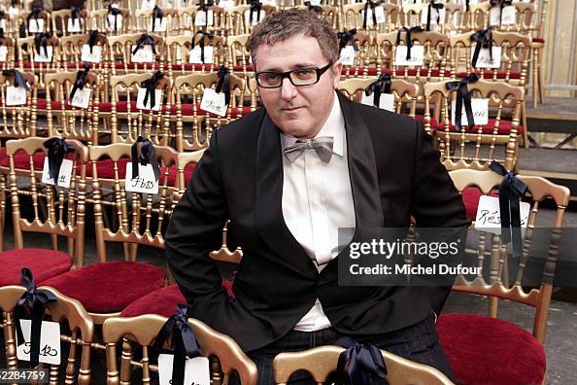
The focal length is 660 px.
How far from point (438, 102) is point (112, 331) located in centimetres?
236

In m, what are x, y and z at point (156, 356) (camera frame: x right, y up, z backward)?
(-0.26, -0.32, -1.28)

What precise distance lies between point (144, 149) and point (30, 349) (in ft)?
3.10

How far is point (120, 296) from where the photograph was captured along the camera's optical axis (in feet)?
6.77

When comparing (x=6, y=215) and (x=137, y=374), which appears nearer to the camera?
(x=137, y=374)

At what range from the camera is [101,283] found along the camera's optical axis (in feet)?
7.05

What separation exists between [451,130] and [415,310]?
5.85 feet

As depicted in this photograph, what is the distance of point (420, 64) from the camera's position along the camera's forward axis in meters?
3.76

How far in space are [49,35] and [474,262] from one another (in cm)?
420

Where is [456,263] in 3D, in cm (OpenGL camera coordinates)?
(42, -18, -164)

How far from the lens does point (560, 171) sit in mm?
3268

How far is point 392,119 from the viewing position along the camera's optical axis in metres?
1.53

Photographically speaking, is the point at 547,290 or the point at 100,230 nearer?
the point at 547,290

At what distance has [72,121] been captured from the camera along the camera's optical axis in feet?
12.3

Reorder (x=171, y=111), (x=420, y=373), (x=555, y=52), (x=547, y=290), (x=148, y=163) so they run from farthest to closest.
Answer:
(x=555, y=52), (x=171, y=111), (x=148, y=163), (x=547, y=290), (x=420, y=373)

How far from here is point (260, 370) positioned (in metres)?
1.44

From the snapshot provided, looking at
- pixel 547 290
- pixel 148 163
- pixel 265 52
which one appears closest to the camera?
pixel 265 52

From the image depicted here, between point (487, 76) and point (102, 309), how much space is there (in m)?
2.95

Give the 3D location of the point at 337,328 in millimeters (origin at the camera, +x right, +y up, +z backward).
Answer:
(109, -301, -1458)

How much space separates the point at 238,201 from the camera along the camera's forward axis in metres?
1.50

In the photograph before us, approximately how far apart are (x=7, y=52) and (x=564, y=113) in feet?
13.0

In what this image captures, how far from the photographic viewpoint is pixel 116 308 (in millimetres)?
2033

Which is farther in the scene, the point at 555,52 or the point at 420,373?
the point at 555,52
